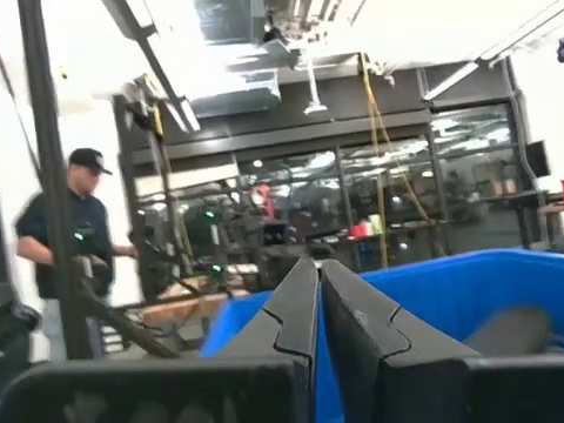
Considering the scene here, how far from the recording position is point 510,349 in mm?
426

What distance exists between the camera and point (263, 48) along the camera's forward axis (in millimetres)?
3522

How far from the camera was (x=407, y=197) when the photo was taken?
5.036 metres

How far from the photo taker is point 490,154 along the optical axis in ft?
16.598

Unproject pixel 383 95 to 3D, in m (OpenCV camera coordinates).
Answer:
(1.397, -1.590, 5.216)

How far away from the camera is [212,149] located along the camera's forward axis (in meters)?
5.155

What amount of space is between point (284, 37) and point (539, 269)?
139.19 inches

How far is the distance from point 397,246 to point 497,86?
2.581 meters

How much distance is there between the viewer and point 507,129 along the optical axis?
5.073 meters

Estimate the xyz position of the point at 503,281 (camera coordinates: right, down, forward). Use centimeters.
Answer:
(33.0, 10.4, 56.0)

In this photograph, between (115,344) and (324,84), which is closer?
(115,344)

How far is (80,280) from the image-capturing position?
2.355ft

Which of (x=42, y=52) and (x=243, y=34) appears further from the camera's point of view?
(x=243, y=34)

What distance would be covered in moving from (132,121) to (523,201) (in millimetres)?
3748

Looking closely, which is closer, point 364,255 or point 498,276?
point 498,276

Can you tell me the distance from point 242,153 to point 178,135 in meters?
0.908

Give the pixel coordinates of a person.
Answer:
(98, 221)

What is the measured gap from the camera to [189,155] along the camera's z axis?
5.178 metres
